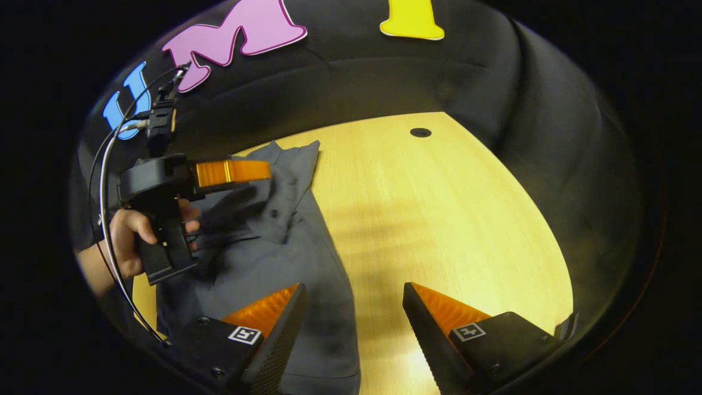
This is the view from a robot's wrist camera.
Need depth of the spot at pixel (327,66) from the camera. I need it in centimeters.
35.4 centimeters or so.
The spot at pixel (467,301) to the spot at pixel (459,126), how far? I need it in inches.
They're about 19.4 inches apart.
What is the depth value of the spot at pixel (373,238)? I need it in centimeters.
It's about 26.4 centimeters away.
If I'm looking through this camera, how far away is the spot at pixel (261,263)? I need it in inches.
It's roughly 10.3 inches from the lens.
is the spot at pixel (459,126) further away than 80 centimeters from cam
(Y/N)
N.
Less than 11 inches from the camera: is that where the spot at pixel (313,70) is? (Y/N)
N.
